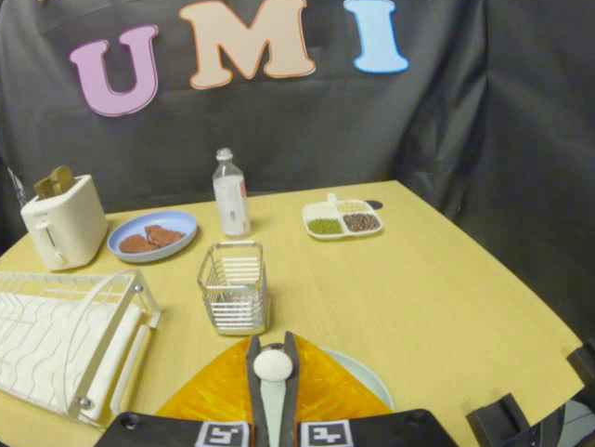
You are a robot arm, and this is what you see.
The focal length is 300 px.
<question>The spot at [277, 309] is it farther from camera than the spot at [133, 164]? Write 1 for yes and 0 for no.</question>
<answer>0</answer>
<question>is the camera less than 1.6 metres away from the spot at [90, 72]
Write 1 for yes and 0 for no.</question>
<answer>1</answer>
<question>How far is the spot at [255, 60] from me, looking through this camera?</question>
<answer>0.731 metres</answer>
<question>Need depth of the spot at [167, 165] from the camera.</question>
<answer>0.841 metres</answer>
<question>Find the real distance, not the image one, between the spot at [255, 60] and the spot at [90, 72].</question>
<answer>0.519 metres</answer>
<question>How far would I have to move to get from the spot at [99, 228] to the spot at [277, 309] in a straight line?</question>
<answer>0.505 metres</answer>
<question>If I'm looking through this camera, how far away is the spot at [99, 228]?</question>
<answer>0.629 metres</answer>
